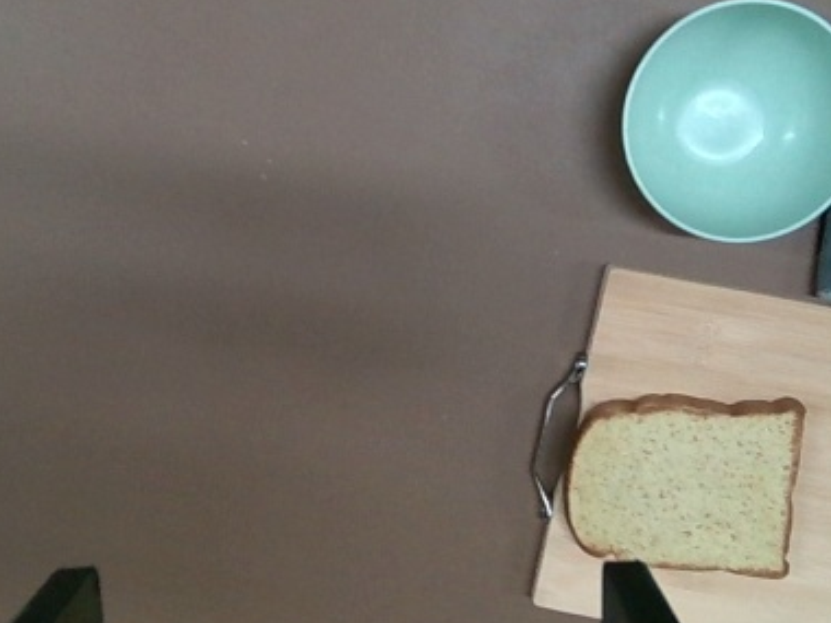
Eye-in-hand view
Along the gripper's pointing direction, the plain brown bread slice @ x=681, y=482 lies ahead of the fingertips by 352 mm.
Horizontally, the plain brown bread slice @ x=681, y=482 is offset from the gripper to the right.
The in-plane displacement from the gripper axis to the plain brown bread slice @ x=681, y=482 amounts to 183 mm to the right and 116 mm down.
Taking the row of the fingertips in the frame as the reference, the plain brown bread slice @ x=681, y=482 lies above it.
